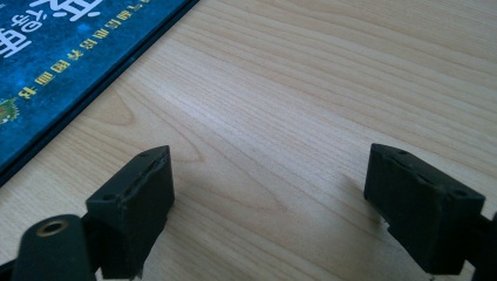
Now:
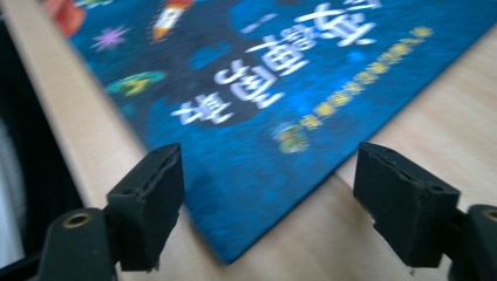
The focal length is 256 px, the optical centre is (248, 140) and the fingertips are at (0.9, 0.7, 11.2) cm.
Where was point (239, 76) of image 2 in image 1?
out of view
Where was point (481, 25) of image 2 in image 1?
out of view
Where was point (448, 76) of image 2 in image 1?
[170, 31]
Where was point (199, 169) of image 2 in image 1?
out of view
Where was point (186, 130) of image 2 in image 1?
out of view
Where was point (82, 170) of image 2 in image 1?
out of view
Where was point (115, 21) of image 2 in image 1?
out of view
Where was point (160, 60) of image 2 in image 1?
out of view
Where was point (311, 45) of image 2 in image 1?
[41, 25]
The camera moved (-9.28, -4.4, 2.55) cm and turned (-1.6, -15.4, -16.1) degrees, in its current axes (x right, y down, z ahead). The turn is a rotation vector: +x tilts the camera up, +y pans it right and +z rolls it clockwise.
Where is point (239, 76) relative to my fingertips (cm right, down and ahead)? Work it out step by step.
Same point in image 1: out of view, so can't triangulate
Depth by eye ≈ 14.4 cm
Right of the camera = (x − centre x) × depth ÷ focal length = (239 − 248) × 14.4 ÷ 256 = -0.5 cm
Down from the camera = (y − centre y) × depth ÷ focal length = (76 − 140) × 14.4 ÷ 256 = -3.6 cm
From the fingertips = (right, down, depth) − fingertips = (-0.5, -3.6, 14.4) − (0.9, 0.7, 11.2) = (-1.4, -4.3, 3.2) cm
Between the fingers? no
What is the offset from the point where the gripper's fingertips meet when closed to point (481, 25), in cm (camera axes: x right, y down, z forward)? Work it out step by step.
Same point in image 1: out of view, so can't triangulate
Depth by eye ≈ 14.5 cm
Right of the camera = (x − centre x) × depth ÷ focal length = (481 − 248) × 14.5 ÷ 256 = 13.2 cm
Down from the camera = (y − centre y) × depth ÷ focal length = (25 − 140) × 14.5 ÷ 256 = -6.5 cm
From the fingertips = (right, down, depth) − fingertips = (13.2, -6.5, 14.5) − (0.9, 0.7, 11.2) = (12.3, -7.2, 3.3) cm
Between the fingers? no
